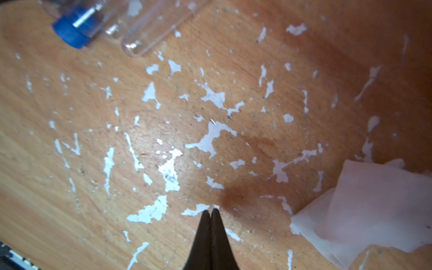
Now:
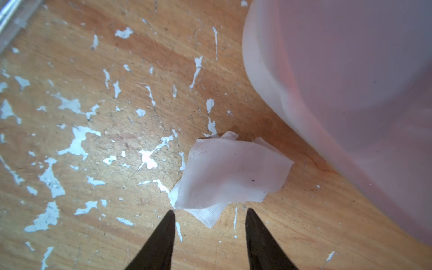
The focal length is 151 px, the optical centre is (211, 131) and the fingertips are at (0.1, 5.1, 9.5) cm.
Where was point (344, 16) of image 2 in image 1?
out of view
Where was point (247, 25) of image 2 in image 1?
out of view
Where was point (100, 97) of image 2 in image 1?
[248, 95]
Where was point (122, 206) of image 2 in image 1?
[234, 217]
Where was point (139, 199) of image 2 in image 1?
[255, 213]
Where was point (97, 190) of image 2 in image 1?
[213, 194]
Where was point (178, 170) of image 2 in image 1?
[311, 191]
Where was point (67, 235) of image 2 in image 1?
[166, 234]
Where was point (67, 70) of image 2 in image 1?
[223, 60]
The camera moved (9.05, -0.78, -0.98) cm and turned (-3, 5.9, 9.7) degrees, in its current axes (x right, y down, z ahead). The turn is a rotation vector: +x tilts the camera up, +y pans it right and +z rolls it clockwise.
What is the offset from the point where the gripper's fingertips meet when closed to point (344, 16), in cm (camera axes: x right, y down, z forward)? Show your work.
Same point in image 1: out of view, so can't triangulate
Depth by eye ≈ 10.2 cm
Right of the camera ≈ 9.0 cm
Down from the camera ≈ -7.2 cm
Offset = (right, down, depth) - fingertips = (9.0, -7.2, 10.2) - (0.1, 5.1, 9.5) = (8.9, -12.3, 0.7) cm
Is that point where the fingertips would close? no
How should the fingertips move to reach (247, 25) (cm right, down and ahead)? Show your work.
Same point in image 1: out of view, so can't triangulate
Depth by eye ≈ 10.3 cm
Right of the camera ≈ 2.5 cm
Down from the camera ≈ -6.8 cm
Offset = (right, down, depth) - fingertips = (2.5, -6.8, 10.3) - (0.1, 5.1, 9.5) = (2.4, -11.9, 0.8) cm
Is that point where the fingertips would close? no
